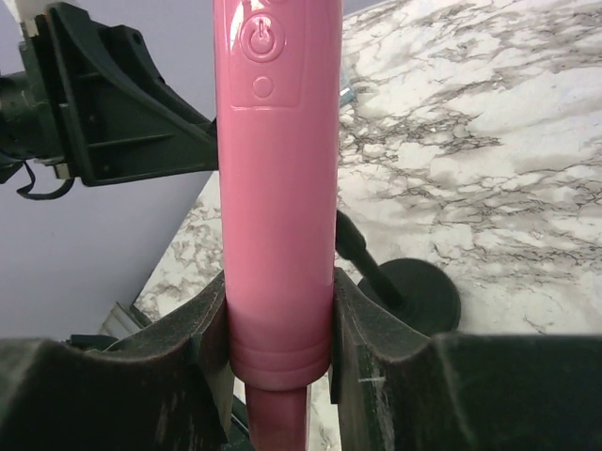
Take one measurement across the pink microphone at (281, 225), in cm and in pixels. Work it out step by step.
True span ≈ 3.0 cm
Opposite edges: (222, 225), (335, 225)
Span in the image = 335 − 222 = 113 px
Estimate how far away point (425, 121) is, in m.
0.479
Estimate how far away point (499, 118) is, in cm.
41.3
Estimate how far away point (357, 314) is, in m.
0.093
